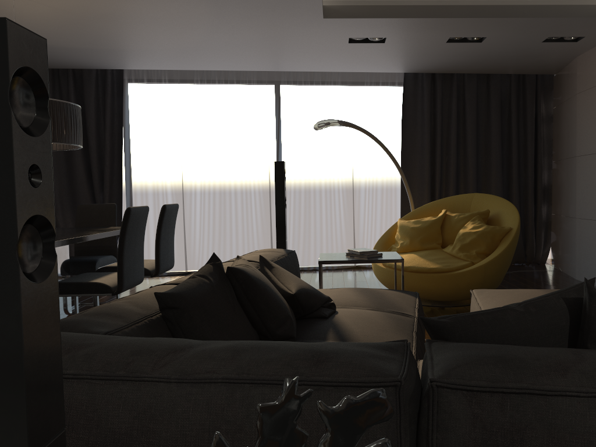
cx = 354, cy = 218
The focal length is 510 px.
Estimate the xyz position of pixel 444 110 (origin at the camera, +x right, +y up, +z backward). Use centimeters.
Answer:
(117, 140, -665)

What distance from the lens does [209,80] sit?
654 cm

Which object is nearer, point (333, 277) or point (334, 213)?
point (333, 277)

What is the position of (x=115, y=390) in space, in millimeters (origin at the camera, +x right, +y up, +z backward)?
(-497, -359, -1065)

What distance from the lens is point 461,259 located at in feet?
15.0

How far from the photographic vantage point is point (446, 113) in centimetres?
664

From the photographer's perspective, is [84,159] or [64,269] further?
[84,159]

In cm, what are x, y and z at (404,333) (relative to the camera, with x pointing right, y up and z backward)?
(22, -52, -229)

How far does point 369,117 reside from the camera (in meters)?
6.77

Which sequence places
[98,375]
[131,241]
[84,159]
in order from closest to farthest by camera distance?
1. [98,375]
2. [131,241]
3. [84,159]

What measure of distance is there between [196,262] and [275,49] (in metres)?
2.95

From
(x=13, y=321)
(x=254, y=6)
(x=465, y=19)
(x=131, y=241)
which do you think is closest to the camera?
(x=13, y=321)

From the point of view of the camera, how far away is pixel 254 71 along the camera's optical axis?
21.4 feet

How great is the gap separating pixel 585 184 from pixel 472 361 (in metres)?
5.13

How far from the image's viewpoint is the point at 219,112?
6.57m

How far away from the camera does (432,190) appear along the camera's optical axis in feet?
22.0

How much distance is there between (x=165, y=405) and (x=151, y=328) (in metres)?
0.60

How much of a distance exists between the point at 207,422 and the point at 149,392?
14 centimetres

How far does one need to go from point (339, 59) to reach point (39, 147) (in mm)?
5216

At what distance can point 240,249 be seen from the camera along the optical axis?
21.9ft

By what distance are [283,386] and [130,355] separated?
2.46ft

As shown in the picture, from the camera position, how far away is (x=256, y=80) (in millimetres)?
6593
